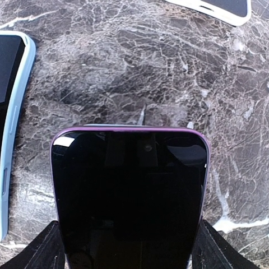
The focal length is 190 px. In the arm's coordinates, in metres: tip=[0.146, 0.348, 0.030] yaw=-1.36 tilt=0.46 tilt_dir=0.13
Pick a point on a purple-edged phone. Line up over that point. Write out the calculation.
Purple-edged phone: at (130, 190)
Where the gripper would land: (128, 232)
Offset right in the picture ≈ 0.002 m
Offset up in the picture ≈ 0.026 m
Picture right, in the arm's axes = (cos(yaw), sin(yaw)) = (cos(-1.36), sin(-1.36)) = (0.209, -0.978)
Picture up, in the arm's axes = (-sin(yaw), cos(yaw)) = (0.978, 0.209)
Move = offset right * picture right + offset up * picture up = 0.002 * (0.209, -0.978) + 0.026 * (0.978, 0.209) = (0.026, 0.003) m
New position = tip + move = (0.146, 0.348) + (0.026, 0.003) = (0.172, 0.351) m
Length of the move = sqrt(0.026^2 + 0.003^2) = 0.026 m
Lined up before the move (within 0.02 m)? 0.026 >= 0.02, so no
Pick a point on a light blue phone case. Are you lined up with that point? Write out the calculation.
Light blue phone case: at (16, 95)
Where the gripper would land: (128, 232)
Offset right in the picture ≈ -0.066 m
Offset up in the picture ≈ 0.077 m
Picture right, in the arm's axes = (cos(yaw), sin(yaw)) = (cos(-1.36), sin(-1.36)) = (0.209, -0.978)
Picture up, in the arm's axes = (-sin(yaw), cos(yaw)) = (0.978, 0.209)
Move = offset right * picture right + offset up * picture up = -0.066 * (0.209, -0.978) + 0.077 * (0.978, 0.209) = (0.062, 0.081) m
New position = tip + move = (0.146, 0.348) + (0.062, 0.081) = (0.208, 0.429) m
Length of the move = sqrt(0.062^2 + 0.081^2) = 0.102 m
Lined up (within 0.02 m)? 0.102 >= 0.02, so no
